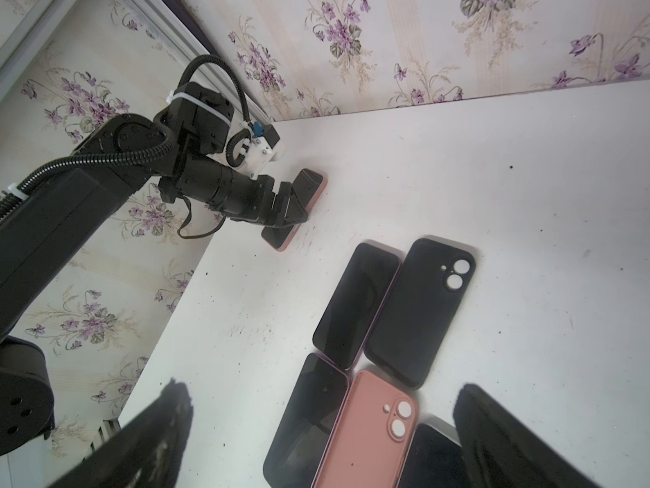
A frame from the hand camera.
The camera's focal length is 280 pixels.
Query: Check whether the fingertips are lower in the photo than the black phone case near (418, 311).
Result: Yes.
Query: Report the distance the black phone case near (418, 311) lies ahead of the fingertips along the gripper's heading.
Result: 18.1 cm more.
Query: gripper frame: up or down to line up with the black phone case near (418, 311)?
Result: Shift down.
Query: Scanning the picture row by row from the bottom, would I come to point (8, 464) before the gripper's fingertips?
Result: Yes.
